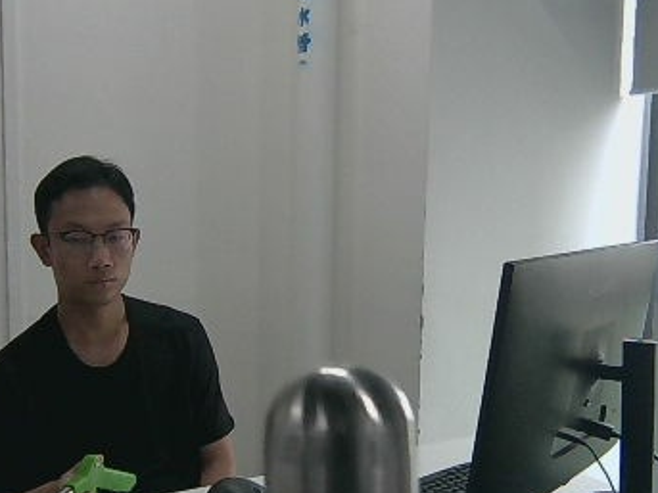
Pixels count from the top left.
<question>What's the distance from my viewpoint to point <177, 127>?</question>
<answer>Roughly 2756 mm.</answer>
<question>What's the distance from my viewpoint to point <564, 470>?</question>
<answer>Roughly 1188 mm.</answer>
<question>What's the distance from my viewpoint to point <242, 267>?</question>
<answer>Roughly 2903 mm.</answer>
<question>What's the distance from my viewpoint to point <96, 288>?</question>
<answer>Roughly 1582 mm.</answer>
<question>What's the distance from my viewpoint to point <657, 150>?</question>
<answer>Roughly 2899 mm.</answer>
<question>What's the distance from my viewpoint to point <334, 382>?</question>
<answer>Roughly 125 mm.</answer>
